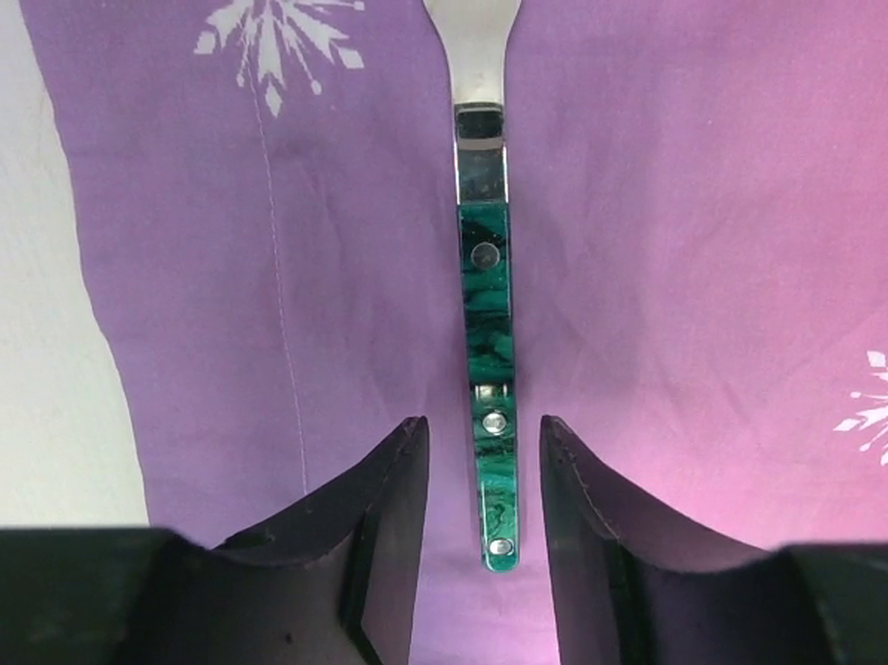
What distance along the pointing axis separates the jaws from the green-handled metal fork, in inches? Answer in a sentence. The along-axis distance from the fingertips to the green-handled metal fork works out to 2 inches.
